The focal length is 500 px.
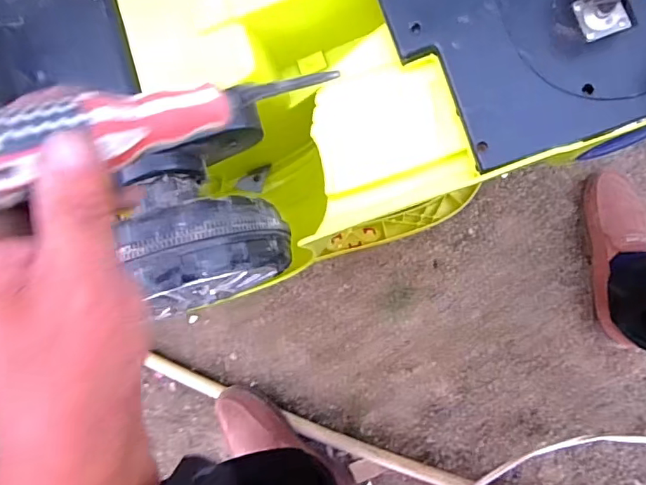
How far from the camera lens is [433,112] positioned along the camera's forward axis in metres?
0.376

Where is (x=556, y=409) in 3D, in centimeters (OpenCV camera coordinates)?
(35.2, 25.1, 71.1)

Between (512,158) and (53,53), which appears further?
(53,53)

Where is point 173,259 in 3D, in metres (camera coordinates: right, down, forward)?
(-0.102, 0.011, 0.363)

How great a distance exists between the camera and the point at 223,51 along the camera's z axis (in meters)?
0.428

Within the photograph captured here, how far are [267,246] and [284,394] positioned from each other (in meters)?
0.489

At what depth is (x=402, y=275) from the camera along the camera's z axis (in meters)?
0.787

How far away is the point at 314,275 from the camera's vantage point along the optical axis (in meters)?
0.824

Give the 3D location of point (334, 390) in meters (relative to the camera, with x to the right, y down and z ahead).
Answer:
(0.023, 0.236, 0.804)

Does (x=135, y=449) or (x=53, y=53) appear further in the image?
(x=53, y=53)

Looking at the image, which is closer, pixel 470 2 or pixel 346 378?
pixel 470 2

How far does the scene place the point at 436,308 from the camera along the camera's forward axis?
0.770m

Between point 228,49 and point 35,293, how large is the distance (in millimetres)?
293

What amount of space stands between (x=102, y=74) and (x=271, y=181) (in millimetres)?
201

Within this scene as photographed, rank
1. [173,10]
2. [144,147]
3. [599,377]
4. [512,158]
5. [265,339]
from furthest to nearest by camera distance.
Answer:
[265,339], [599,377], [173,10], [512,158], [144,147]

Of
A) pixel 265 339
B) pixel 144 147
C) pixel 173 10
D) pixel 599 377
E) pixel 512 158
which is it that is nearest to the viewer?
pixel 144 147

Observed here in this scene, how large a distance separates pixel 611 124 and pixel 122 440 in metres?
0.352

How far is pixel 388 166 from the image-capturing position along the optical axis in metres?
0.389

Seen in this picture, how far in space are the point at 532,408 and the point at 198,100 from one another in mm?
684

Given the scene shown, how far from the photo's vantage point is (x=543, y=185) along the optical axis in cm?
73.4

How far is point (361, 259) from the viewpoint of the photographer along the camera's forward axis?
0.803m

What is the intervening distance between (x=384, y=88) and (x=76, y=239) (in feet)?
0.859

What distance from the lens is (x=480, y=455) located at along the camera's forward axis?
732 mm
